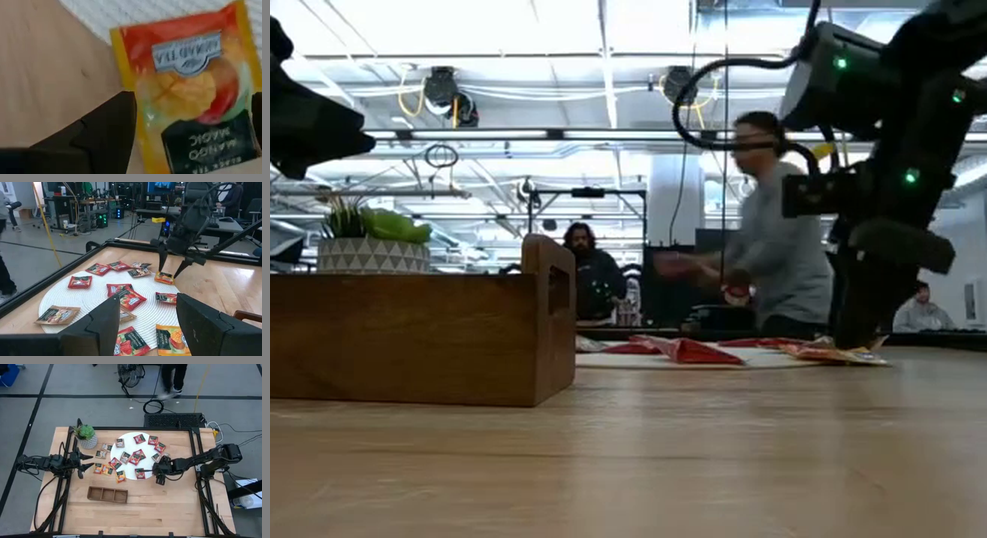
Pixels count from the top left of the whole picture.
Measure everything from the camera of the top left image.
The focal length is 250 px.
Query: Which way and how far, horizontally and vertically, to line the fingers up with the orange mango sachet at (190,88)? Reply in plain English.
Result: The gripper is lined up with the orange mango sachet at (190,88) once it moves 0.1 centimeters left and 0.2 centimeters up.
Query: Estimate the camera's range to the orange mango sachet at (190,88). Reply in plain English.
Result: The depth of the orange mango sachet at (190,88) is 11.3 centimeters.
